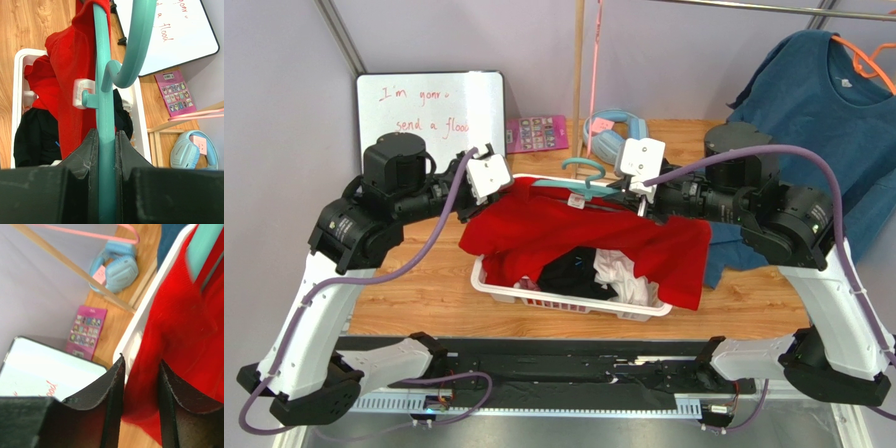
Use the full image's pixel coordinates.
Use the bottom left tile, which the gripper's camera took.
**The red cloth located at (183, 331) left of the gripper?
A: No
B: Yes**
A

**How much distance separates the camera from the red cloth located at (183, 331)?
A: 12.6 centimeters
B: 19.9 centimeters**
A

